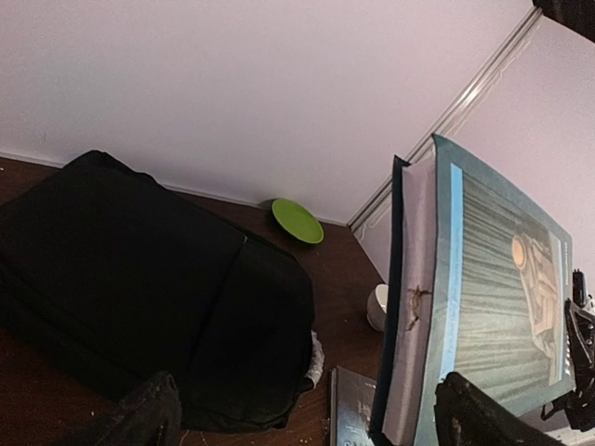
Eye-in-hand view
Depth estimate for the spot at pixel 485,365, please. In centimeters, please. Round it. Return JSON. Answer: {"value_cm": 15}
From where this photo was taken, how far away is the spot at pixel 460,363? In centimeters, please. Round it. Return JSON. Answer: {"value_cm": 14}
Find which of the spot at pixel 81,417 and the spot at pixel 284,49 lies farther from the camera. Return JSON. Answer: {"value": "spot at pixel 284,49"}
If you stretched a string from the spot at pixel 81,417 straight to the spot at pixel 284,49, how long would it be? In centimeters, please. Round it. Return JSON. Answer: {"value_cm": 62}
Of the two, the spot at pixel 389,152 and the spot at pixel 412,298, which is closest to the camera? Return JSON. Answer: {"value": "spot at pixel 412,298"}
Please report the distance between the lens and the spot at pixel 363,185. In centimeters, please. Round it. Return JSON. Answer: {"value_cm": 90}
